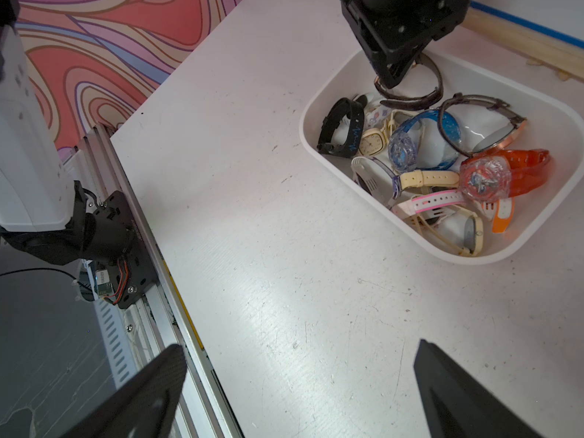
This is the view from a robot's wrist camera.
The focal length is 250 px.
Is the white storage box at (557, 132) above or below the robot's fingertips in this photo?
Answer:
Above
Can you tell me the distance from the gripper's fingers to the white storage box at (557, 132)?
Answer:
About 28.1 centimeters
